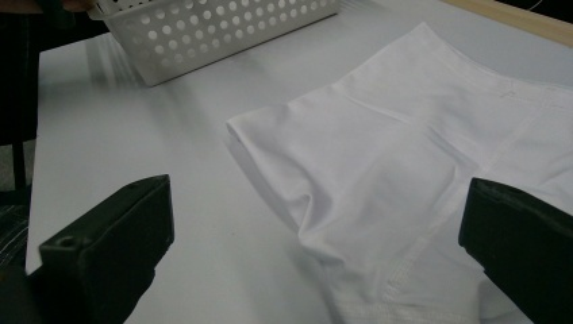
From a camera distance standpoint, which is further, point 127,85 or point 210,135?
point 127,85

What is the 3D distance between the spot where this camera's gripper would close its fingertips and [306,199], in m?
0.077

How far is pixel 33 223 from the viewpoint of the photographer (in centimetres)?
21.9

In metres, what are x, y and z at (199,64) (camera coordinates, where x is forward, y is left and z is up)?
(0.336, 0.099, 0.114)

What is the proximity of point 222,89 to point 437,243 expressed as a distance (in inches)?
9.57

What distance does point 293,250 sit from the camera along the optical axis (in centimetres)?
18.2

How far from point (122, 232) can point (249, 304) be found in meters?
0.126

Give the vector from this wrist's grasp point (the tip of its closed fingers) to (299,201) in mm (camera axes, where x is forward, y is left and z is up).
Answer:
(76, 0, -17)

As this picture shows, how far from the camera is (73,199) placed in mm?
231

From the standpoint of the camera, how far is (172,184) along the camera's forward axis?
0.230m

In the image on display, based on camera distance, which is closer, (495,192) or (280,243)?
(495,192)

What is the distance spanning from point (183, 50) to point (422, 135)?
0.841 feet

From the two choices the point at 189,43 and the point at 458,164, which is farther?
the point at 189,43

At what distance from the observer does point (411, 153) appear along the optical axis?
0.695ft

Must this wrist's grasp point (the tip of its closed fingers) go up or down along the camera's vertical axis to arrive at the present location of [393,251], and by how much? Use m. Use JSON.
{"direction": "down", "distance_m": 0.040}

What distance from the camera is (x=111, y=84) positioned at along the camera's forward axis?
13.34 inches

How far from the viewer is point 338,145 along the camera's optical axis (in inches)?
8.98

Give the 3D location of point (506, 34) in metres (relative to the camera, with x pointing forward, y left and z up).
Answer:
(0.310, -0.235, 0.137)

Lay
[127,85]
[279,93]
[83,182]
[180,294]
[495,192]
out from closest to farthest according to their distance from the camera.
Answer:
[495,192] < [180,294] < [83,182] < [279,93] < [127,85]

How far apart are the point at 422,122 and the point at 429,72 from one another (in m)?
0.073

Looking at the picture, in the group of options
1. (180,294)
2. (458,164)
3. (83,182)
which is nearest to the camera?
(180,294)

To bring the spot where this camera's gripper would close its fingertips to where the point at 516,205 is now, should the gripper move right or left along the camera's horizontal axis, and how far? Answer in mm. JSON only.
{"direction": "right", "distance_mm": 50}

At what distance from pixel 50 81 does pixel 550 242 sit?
1.543ft

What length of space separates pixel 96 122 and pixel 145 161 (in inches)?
3.65

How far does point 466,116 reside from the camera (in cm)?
23.4

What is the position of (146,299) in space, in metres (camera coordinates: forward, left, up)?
(0.172, 0.082, -0.081)

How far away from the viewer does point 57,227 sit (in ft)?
0.702
